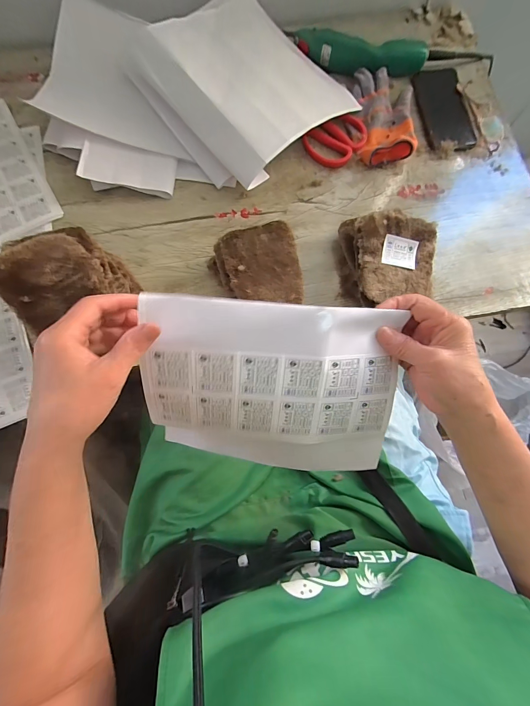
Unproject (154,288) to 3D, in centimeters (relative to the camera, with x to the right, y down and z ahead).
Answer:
(-15.8, -9.3, 43.0)

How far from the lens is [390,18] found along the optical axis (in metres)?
0.575

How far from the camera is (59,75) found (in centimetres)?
46.8

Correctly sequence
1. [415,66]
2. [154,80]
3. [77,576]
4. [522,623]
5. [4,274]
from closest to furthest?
[522,623] < [77,576] < [4,274] < [154,80] < [415,66]

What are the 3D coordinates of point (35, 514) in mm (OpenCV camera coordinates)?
(-161, 114, 211)

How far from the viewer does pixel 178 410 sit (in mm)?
292

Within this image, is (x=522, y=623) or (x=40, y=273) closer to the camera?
(x=522, y=623)

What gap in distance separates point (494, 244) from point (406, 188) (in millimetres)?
162

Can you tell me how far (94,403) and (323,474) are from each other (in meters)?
0.312

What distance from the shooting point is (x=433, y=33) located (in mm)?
571

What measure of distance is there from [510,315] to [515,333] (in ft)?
0.199

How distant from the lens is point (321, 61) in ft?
1.714

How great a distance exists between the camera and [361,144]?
19.41 inches

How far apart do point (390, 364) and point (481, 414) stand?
0.084 metres

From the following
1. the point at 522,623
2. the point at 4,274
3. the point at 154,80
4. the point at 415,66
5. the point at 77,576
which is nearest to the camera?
the point at 522,623

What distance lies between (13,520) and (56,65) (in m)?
0.639

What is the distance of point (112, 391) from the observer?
222 millimetres

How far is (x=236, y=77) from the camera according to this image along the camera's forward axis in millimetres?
437

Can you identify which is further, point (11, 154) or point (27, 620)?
point (11, 154)

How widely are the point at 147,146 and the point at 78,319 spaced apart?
0.387 metres

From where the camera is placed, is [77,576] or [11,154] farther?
[11,154]

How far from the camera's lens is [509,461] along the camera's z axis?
10.14 inches

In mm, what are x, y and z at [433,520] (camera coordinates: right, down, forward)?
(198, 198, 353)
